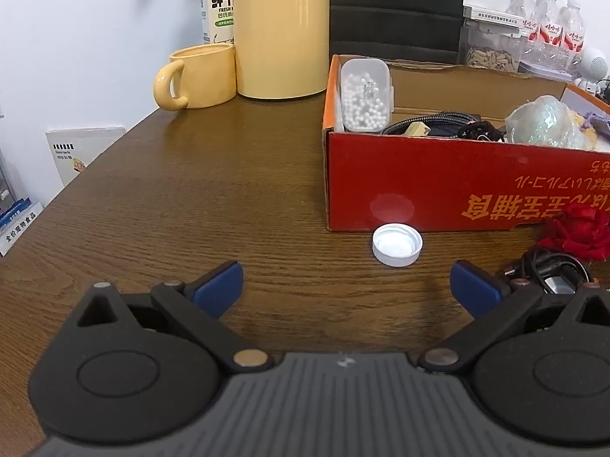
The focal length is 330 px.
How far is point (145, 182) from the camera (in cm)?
25.6
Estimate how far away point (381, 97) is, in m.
0.27
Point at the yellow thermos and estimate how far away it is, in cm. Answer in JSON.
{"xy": [284, 1], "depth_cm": 36.4}
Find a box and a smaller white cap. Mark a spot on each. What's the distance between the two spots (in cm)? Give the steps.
Box: pixel (480, 197), depth: about 19.4 cm
Smaller white cap: pixel (397, 243), depth: about 19.1 cm
Gap in the image plane: about 6.0 cm
Depth gap = 19.4 - 19.1 = 0.3 cm
Straight-line distance = sqrt(gap in the image plane^2 + depth gap^2) = sqrt(6.0^2 + 0.3^2) = 6.0 cm
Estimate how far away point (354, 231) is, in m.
0.21
